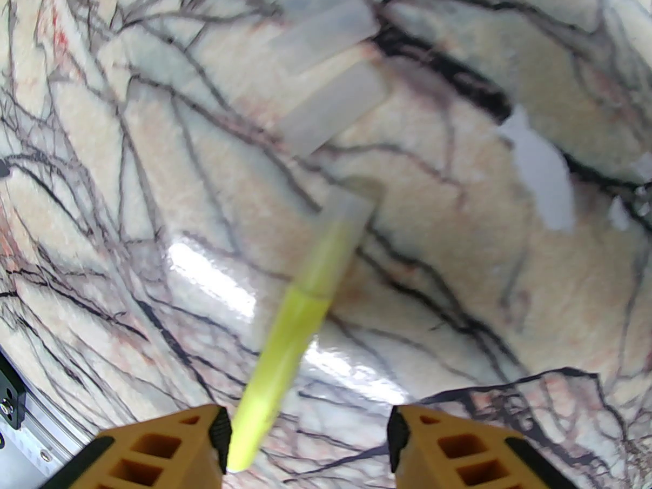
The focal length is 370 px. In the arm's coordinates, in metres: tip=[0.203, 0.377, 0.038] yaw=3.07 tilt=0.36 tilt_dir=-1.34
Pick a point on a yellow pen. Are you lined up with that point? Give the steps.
Yellow pen: at (286, 336)
Where the gripper would land: (330, 335)
Offset right in the image: about -0.013 m
Offset up in the image: about 0.004 m
Image right, in the arm's axes = (cos(yaw), sin(yaw)) = (cos(3.07), sin(3.07)) = (-0.997, 0.072)
Image up, in the arm's axes = (-sin(yaw), cos(yaw)) = (-0.072, -0.997)
Move = offset right * image right + offset up * image up = -0.013 * (-0.997, 0.072) + 0.004 * (-0.072, -0.997) = (0.013, -0.005) m
New position = tip + move = (0.203, 0.377) + (0.013, -0.005) = (0.216, 0.372) m
Distance to move = sqrt(0.013^2 + (-0.005)^2) = 0.014 m
Lined up (within 0.02 m)? 0.014 < 0.02, so yes
